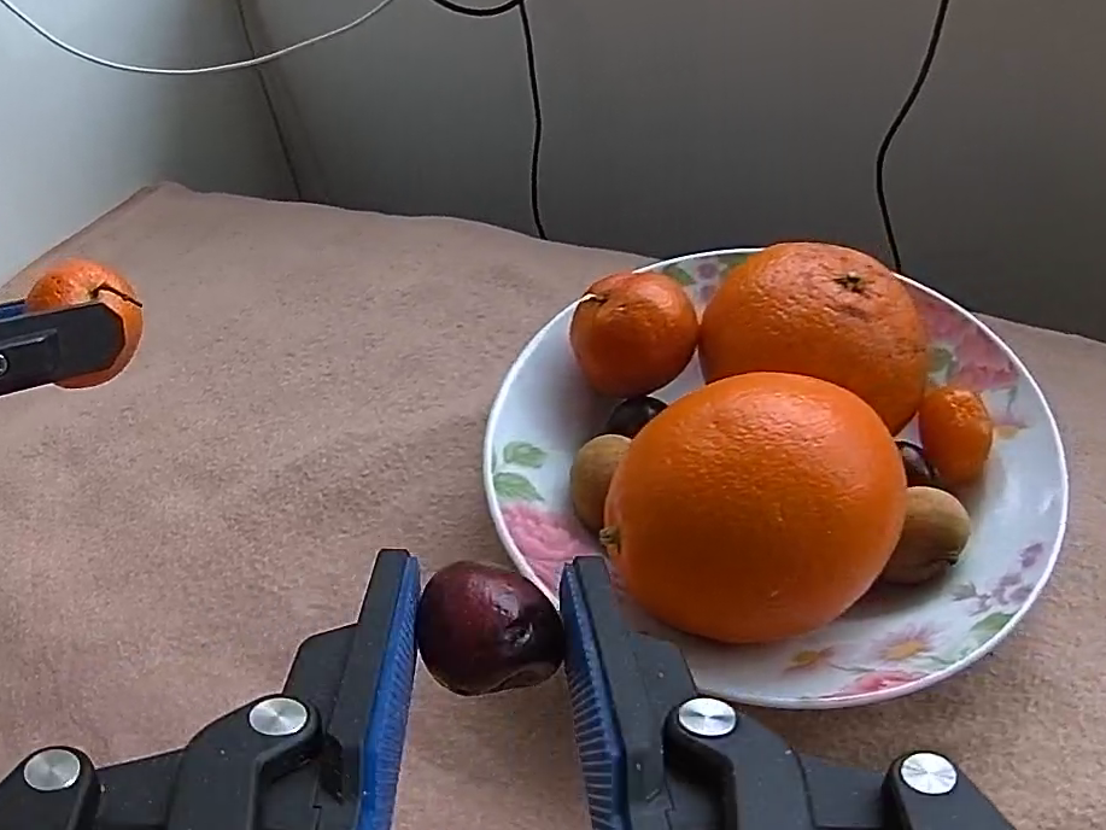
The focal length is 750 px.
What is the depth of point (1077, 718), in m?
0.14
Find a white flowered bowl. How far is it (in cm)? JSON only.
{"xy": [901, 641], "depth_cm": 15.4}
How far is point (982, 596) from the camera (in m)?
0.15
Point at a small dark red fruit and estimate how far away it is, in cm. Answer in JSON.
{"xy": [486, 625], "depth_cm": 10.9}
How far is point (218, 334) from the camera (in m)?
0.34
